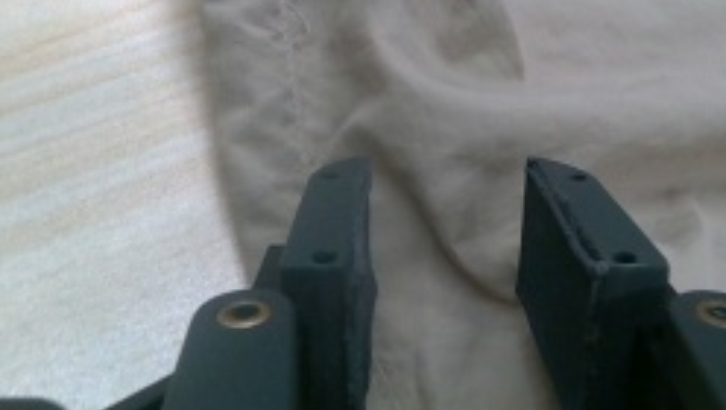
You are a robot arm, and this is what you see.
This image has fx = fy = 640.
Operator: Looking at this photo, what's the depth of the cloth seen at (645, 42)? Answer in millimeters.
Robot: 171 mm
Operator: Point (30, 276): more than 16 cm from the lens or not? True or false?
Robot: false
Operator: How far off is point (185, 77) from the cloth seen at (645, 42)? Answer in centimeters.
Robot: 12.3 cm
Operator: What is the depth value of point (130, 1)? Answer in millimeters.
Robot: 142 mm
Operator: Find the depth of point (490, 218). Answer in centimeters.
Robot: 11.6 cm
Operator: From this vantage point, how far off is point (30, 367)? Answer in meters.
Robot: 0.104 m
